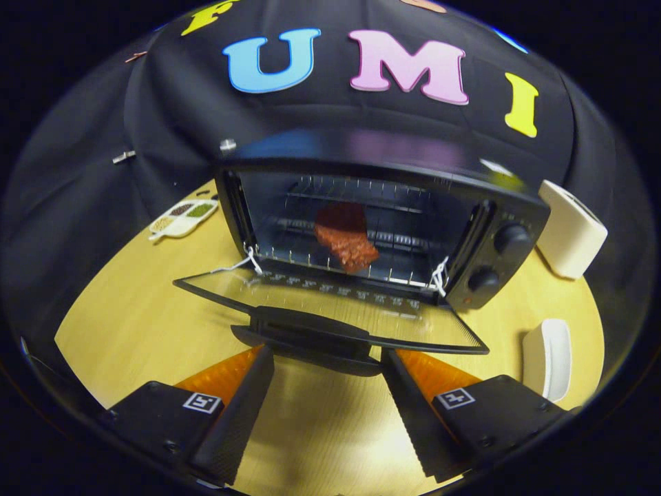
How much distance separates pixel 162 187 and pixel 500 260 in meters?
0.964

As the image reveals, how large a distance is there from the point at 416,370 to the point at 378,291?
163 mm

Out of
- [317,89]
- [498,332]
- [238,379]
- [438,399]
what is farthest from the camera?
[317,89]

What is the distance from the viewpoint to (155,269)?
319mm

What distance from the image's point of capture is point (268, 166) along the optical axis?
17.3 centimetres

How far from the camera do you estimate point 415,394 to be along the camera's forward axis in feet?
0.252

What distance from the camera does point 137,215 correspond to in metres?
0.597

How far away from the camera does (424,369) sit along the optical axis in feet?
0.324

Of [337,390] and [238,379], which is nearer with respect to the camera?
[238,379]

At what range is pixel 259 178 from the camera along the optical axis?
24.3 centimetres

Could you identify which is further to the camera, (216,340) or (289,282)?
(289,282)

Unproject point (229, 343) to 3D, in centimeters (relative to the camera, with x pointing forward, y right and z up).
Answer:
(21.3, -11.2, -12.1)

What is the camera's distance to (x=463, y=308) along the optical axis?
0.814 ft

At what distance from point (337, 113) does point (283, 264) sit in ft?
1.914

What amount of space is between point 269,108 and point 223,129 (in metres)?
0.175

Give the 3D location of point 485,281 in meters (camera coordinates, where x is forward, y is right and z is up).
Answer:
(0.178, 0.150, -0.035)

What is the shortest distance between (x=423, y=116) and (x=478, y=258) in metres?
0.617

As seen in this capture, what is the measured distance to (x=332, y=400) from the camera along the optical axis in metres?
0.163

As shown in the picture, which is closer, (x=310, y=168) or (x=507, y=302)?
(x=310, y=168)

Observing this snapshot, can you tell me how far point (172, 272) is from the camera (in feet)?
1.022

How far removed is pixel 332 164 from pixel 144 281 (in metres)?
0.379

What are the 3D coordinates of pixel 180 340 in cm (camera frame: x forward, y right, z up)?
(20.7, -18.3, -12.8)

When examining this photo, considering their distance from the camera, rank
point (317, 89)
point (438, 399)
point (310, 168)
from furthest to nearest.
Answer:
point (317, 89) > point (310, 168) > point (438, 399)
